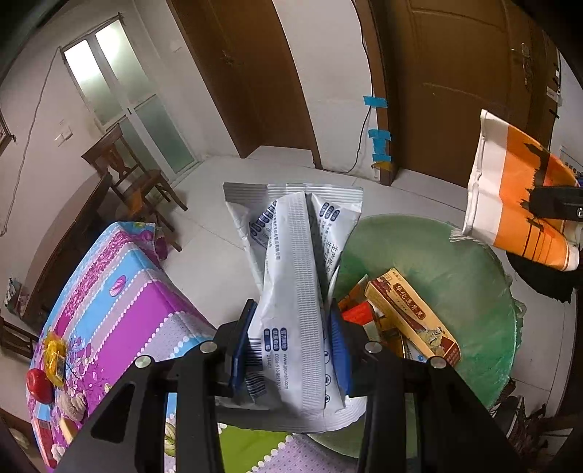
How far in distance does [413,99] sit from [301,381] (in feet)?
4.151

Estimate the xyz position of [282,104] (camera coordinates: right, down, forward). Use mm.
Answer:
(-59, -1030, 1370)

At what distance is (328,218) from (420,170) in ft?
4.499

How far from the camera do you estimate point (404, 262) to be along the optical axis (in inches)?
9.44

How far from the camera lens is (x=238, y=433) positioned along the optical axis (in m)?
0.126

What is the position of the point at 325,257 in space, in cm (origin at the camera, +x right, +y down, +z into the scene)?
(1.6, 0.5, 10.2)

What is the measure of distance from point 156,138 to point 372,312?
91.00 inches

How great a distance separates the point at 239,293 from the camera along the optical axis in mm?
1032

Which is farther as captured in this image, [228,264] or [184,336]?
[228,264]

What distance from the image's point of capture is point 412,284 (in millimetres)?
257

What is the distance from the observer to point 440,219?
3.083ft

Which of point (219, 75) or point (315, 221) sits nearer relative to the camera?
point (315, 221)

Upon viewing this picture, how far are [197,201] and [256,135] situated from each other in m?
0.795

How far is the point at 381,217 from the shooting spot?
204 mm

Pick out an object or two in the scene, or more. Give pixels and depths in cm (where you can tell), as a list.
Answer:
- yellow-and-red carton (412, 317): 21.9 cm
- silver-white foil wrapper (295, 277): 8.9 cm
- red apple (38, 382)
- green-lined trash bin (474, 255): 16.2 cm

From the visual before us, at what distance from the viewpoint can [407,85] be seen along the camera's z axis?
78.1cm

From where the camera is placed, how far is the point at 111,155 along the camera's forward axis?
4.088 feet

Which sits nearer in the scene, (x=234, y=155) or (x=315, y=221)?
(x=315, y=221)
